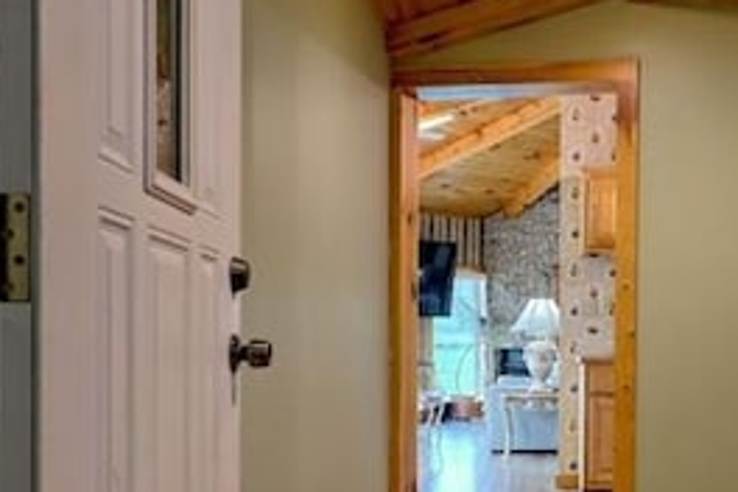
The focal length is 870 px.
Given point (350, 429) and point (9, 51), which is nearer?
point (9, 51)

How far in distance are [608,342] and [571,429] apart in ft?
2.21

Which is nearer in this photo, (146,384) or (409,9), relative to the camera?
(146,384)

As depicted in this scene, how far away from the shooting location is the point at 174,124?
57.6 inches

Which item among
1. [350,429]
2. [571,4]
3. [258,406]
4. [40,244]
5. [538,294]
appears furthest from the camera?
[538,294]

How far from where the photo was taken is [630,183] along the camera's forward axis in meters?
3.43

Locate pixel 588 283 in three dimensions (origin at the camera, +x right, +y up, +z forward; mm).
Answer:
(1448, -242, 5603)

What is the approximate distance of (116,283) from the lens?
1.15m

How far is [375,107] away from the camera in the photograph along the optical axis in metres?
3.54

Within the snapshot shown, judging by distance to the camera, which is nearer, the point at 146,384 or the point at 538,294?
the point at 146,384

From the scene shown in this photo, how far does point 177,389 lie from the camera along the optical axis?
1321 millimetres

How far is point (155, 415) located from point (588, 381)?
13.6 ft

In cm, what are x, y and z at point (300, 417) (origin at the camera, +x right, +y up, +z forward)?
(-18, -48, 249)

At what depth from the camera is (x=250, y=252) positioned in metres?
2.17

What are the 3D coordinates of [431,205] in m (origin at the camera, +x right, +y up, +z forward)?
(0.86, 0.50, 11.51)

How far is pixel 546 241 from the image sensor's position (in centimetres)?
1202

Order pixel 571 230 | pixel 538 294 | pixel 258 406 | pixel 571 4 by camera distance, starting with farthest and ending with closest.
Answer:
pixel 538 294
pixel 571 230
pixel 571 4
pixel 258 406

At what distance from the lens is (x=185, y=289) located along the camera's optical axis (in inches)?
54.6

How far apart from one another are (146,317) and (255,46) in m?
1.18

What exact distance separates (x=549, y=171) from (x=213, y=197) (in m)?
9.12

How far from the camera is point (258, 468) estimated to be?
2135 millimetres

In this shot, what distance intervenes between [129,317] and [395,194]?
255cm

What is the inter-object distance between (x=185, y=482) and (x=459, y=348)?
10.8 metres
